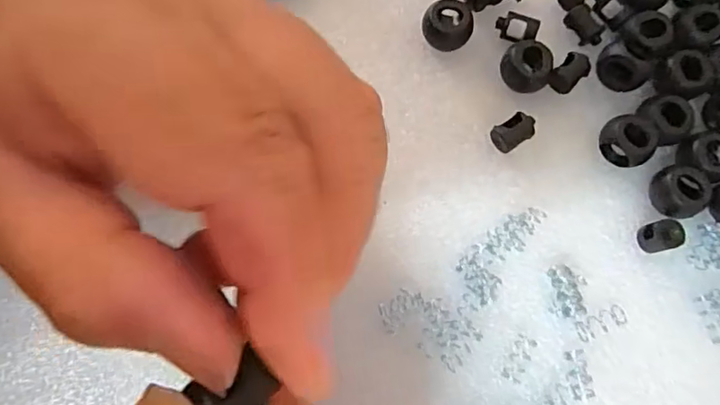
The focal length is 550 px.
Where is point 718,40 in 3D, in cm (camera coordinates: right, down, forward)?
(12.5, -5.6, 19.1)

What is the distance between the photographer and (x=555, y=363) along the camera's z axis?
0.17 metres

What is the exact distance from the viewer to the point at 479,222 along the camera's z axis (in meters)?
0.19

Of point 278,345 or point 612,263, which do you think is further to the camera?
point 612,263

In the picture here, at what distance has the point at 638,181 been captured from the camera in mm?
193

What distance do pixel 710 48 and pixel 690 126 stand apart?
0.099 ft

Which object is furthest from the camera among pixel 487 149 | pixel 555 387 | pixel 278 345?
pixel 487 149

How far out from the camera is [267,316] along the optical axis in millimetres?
87

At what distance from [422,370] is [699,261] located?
0.329 ft

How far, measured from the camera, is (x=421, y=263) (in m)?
0.18

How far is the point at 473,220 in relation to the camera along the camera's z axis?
0.19 metres

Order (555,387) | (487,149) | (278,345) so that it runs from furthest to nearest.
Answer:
(487,149)
(555,387)
(278,345)

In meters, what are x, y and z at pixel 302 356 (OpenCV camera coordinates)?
(-0.010, 0.025, 0.090)

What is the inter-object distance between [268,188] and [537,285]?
12.7cm

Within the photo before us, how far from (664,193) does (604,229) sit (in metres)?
0.02

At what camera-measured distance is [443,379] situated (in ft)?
0.57

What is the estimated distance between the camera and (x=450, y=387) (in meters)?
0.17

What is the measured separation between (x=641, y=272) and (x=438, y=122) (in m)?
0.09

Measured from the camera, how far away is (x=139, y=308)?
0.08 meters

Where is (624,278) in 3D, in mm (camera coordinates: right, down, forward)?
(89, 25, 184)

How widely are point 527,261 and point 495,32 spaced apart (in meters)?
0.08

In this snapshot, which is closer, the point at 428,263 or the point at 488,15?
the point at 428,263
